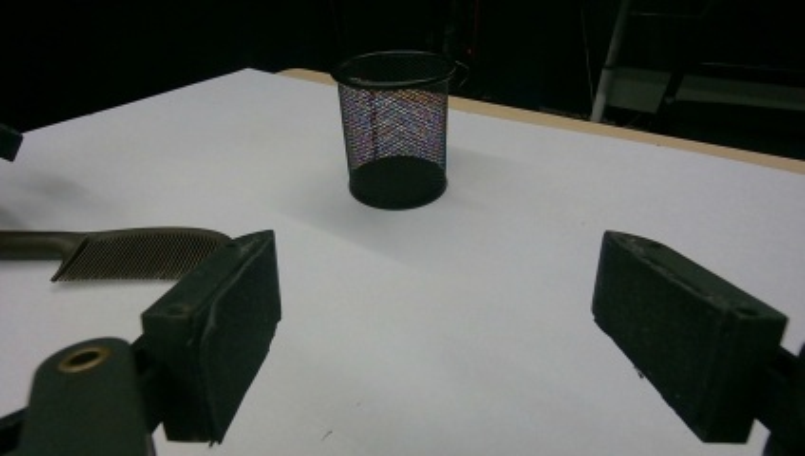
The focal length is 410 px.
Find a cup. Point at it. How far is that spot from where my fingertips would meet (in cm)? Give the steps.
Where the fingertips would meet: at (434, 258), depth ≈ 11.2 cm
Cup: at (395, 132), depth ≈ 28.6 cm
Ahead = object depth - fingertip depth = 28.6 - 11.2 = 17.4 cm
Right of the fingertips ≈ -1.3 cm
Down from the fingertips ≈ -7.5 cm
Straight-line distance = √(ahead² + right² + down²) = √(17.4² + (-1.3)² + (-7.5)²) = 19.0 cm
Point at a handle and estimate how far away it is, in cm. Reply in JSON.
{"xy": [23, 244], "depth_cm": 27.9}
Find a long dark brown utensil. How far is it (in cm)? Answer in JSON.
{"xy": [137, 253], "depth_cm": 27.9}
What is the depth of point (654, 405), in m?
0.189
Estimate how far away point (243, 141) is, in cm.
43.6
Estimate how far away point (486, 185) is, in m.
0.350
